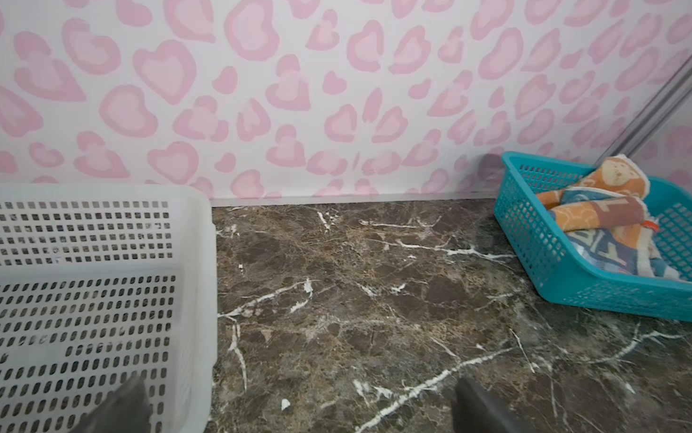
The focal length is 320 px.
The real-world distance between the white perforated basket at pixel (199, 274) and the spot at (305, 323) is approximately 161 millimeters.
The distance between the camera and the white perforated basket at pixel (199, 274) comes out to 282 millimeters.
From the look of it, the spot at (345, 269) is 473 millimeters from the camera.
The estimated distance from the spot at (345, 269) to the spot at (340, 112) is 226 millimeters.
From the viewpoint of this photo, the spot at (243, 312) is 381 millimeters away.
